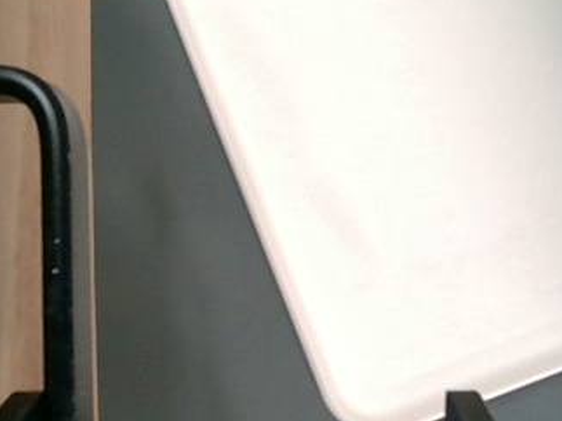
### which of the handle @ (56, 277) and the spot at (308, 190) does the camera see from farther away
The farther one is the spot at (308, 190).

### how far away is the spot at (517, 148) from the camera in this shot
Close to 40.5 centimeters.

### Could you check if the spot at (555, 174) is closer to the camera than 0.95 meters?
yes

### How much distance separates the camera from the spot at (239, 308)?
It's roughly 42.2 centimeters from the lens.

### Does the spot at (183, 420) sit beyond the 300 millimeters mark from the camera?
yes

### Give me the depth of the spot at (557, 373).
40.1 centimeters, roughly.

